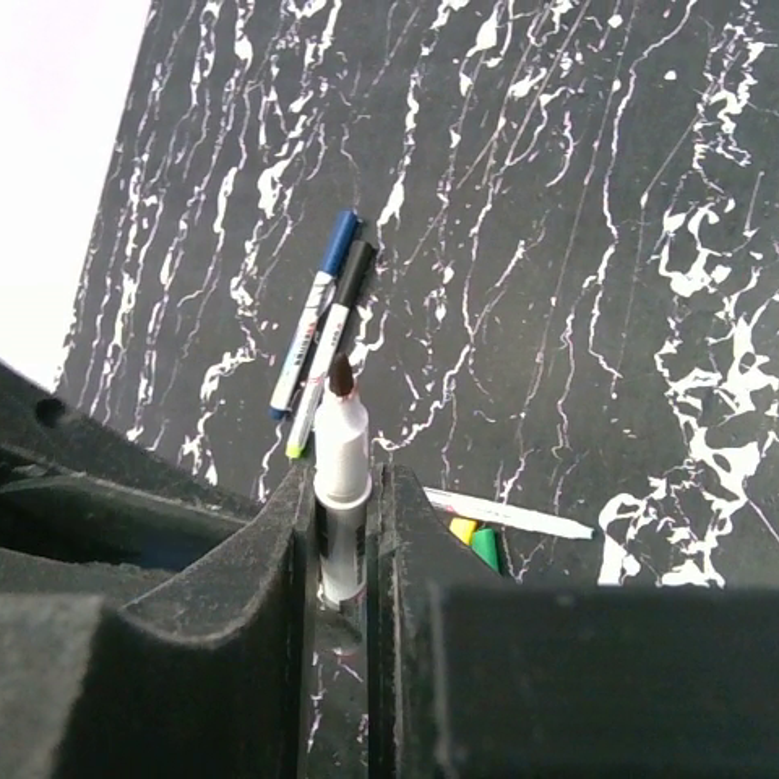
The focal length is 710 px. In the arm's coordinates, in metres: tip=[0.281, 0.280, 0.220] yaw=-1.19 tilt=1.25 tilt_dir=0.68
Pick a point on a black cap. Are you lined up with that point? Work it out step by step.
Black cap: at (357, 263)
Going straight down, the gripper lands at: (673, 525)
Gap right in the image ≈ -0.167 m
Gap up in the image ≈ 0.167 m
Image right, in the arm's axes = (cos(yaw), sin(yaw)) = (cos(-1.19), sin(-1.19)) = (0.372, -0.928)
Image up, in the arm's axes = (-sin(yaw), cos(yaw)) = (0.928, 0.372)
Move = gap right * image right + gap up * image up = -0.167 * (0.372, -0.928) + 0.167 * (0.928, 0.372) = (0.093, 0.217) m
Target = tip + move = (0.281, 0.280) + (0.093, 0.217) = (0.374, 0.497) m
Distance to move = sqrt(0.093^2 + 0.217^2) = 0.236 m
Lined up (within 0.02 m)? 0.236 >= 0.02, so no
